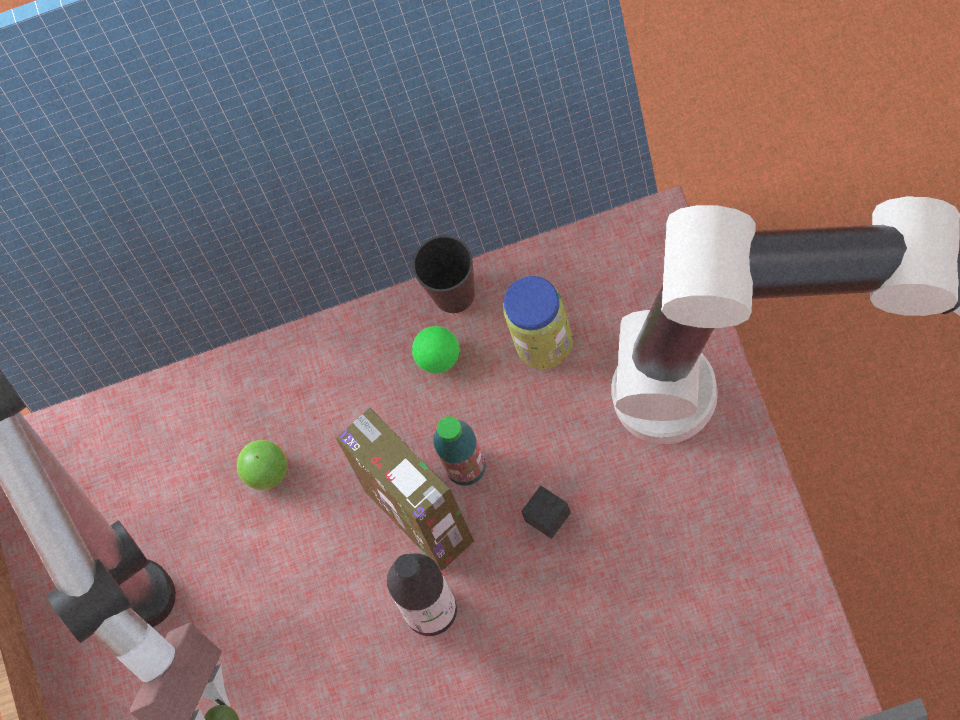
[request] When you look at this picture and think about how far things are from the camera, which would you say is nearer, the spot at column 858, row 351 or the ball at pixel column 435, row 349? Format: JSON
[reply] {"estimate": "ball at pixel column 435, row 349"}
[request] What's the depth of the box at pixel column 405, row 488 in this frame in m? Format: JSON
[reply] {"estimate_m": 3.72}
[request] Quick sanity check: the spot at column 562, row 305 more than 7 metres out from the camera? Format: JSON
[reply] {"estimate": false}
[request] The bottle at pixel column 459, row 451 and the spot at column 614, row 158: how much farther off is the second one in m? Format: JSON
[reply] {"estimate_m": 0.73}
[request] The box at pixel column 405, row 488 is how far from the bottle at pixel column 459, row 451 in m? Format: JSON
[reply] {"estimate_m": 0.14}
